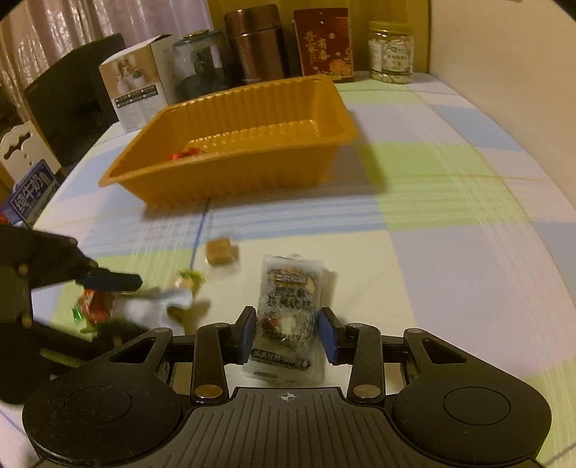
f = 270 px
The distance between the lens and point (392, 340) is 8.5 cm.
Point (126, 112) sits 45.0 cm from the camera.
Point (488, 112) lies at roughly 34.6 cm from the camera.
